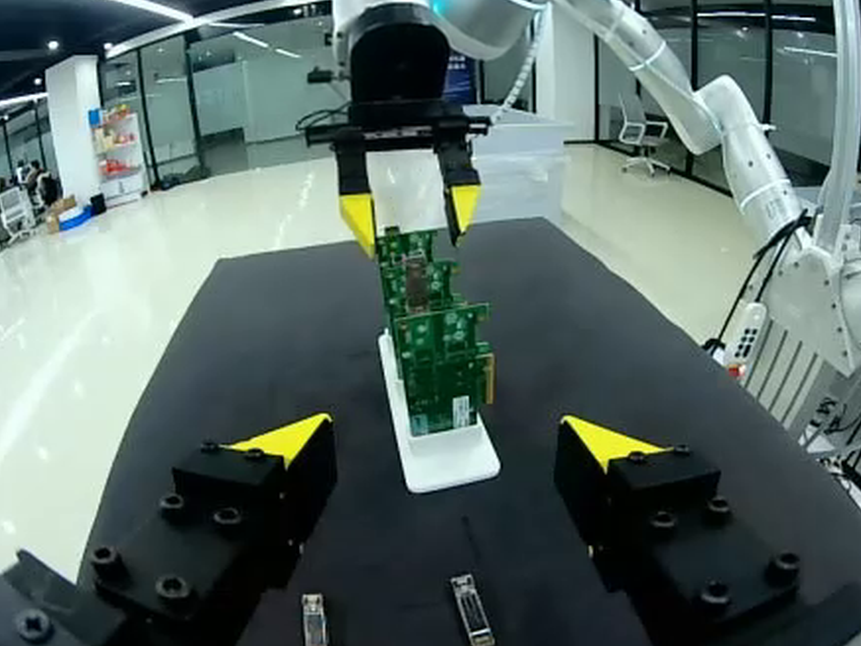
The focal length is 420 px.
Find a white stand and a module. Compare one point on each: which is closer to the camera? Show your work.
White stand: pixel (460, 457), depth ≈ 33.0 cm
Module: pixel (446, 365), depth ≈ 29.5 cm
Depths: 29.5 < 33.0
Closer to the camera: module
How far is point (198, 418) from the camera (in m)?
0.37
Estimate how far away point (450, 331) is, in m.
0.28
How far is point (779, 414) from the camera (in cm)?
58.6
